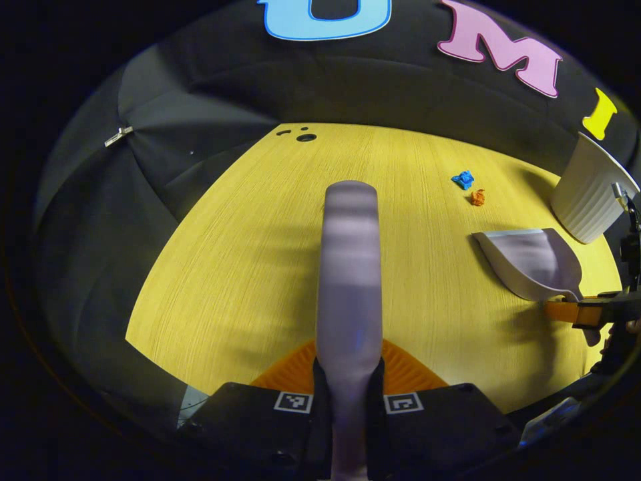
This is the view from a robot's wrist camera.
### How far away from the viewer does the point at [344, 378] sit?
Somewhere near 0.086 m.

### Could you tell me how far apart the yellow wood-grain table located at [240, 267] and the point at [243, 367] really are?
Around 0.144 m.

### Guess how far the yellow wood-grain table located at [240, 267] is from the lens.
Estimated at 0.268 m.

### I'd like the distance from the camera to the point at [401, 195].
About 0.334 m from the camera.

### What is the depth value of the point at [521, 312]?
About 0.175 m from the camera.

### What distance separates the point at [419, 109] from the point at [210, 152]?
Close to 0.611 m.

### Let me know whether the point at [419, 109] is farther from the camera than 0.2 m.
Yes

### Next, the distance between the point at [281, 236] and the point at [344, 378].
My estimate is 0.235 m.

